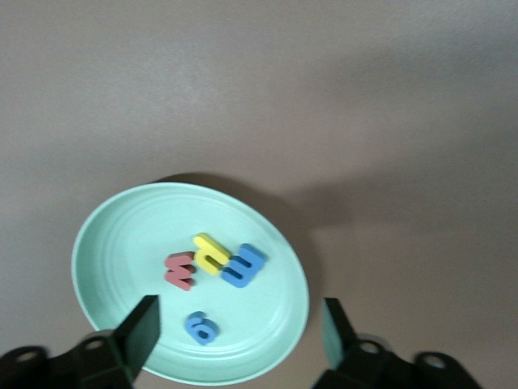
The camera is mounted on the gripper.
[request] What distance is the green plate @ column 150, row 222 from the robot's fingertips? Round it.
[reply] About 14 centimetres
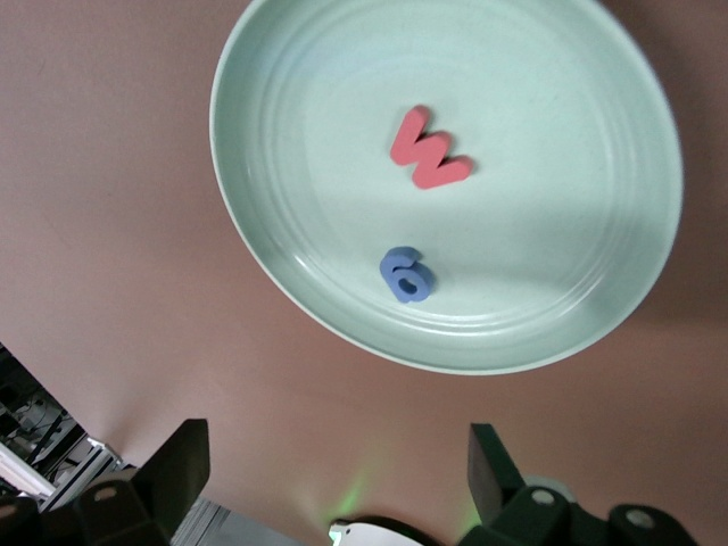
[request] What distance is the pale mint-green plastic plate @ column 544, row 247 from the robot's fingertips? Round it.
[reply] About 12 centimetres
